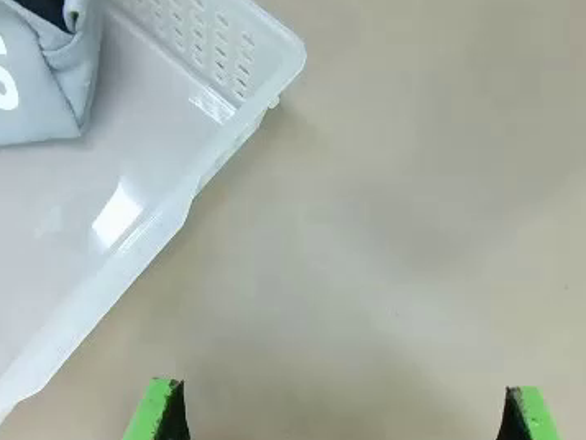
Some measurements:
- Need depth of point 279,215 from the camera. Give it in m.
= 0.248
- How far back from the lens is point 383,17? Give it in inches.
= 10.7
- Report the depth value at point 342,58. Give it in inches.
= 10.5
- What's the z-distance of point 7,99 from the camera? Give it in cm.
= 20.8
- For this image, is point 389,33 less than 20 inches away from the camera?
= yes
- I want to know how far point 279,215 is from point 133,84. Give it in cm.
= 8.4
